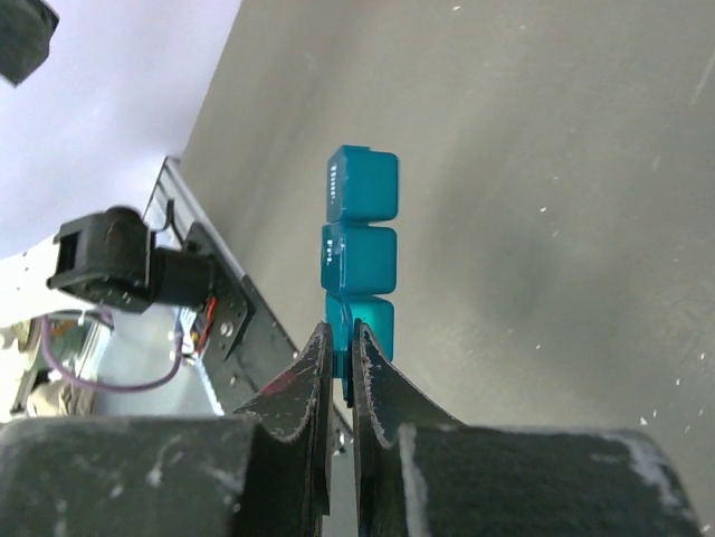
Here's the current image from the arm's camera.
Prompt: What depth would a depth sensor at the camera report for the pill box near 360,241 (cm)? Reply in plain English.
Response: Along the camera's viewing axis, the pill box near 360,241 is 16.5cm out.

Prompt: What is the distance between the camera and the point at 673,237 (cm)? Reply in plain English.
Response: Looking through the camera, the point at 673,237 is about 19.1cm away.

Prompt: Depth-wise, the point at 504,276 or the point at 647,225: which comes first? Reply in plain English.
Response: Weighing the point at 504,276 against the point at 647,225 for camera distance, the nearer is the point at 647,225.

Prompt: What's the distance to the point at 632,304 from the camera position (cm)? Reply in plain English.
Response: The depth of the point at 632,304 is 19.8cm.

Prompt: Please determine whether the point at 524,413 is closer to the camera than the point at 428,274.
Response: yes

